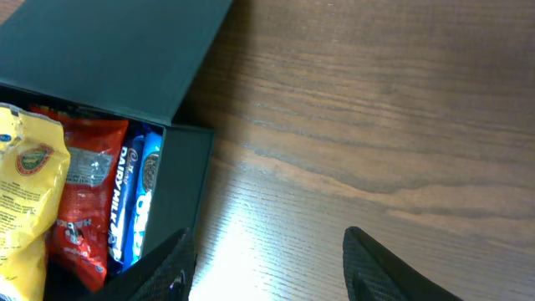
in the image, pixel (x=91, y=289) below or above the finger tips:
below
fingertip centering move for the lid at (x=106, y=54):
left 5 inches, then up 2 inches
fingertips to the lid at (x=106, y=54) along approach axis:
6 inches
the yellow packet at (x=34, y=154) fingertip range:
9 inches
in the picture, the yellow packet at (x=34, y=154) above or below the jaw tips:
above
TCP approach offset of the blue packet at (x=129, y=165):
6 inches
